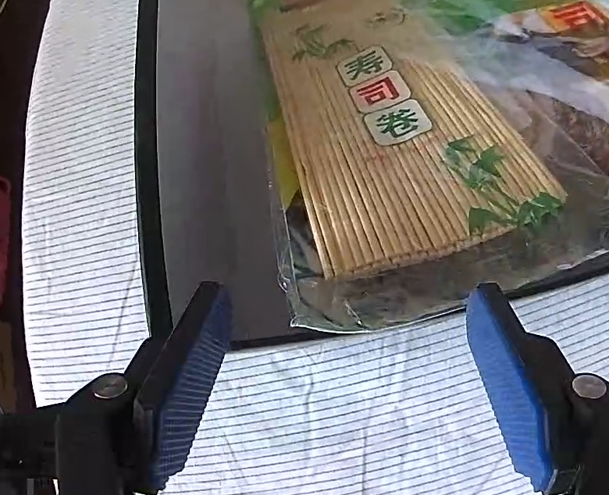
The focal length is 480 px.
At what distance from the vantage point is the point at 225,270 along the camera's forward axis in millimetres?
229

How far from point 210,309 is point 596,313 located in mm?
208

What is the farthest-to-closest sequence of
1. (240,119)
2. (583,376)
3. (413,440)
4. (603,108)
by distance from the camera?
(240,119) > (413,440) > (603,108) > (583,376)

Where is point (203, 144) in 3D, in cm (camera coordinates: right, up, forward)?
(-4.6, 4.6, 21.2)

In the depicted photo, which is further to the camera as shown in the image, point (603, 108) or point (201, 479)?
point (201, 479)

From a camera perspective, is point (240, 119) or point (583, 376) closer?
point (583, 376)

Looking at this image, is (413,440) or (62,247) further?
(62,247)

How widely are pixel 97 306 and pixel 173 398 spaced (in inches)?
7.66

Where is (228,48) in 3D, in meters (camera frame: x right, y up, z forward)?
(-0.046, 0.115, 0.263)

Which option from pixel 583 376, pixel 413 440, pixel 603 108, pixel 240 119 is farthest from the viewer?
pixel 240 119

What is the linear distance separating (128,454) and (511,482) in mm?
211

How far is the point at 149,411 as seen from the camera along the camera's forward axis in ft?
0.245

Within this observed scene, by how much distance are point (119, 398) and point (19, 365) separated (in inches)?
27.24

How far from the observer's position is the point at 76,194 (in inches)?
10.42

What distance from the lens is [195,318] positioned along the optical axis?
102mm

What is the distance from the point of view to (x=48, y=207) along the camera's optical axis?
265 mm

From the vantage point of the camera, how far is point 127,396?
78 mm

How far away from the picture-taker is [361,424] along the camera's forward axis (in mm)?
226

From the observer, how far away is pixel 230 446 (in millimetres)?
231

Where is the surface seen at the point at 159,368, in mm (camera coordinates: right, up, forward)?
(-27, -23, 85)

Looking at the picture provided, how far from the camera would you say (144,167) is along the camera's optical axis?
146mm

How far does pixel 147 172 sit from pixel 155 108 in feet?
0.074

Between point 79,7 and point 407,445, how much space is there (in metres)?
0.350
